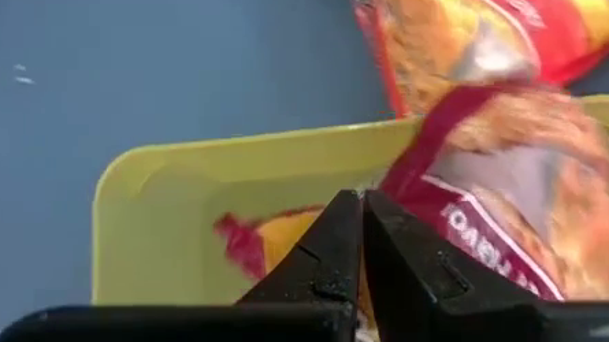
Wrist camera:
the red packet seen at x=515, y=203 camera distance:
4 inches
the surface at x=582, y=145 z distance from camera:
5 inches
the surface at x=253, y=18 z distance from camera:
9 inches
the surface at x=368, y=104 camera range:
8 inches
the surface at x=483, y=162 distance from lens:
4 inches
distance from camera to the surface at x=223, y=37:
9 inches
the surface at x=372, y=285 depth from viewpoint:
4 inches
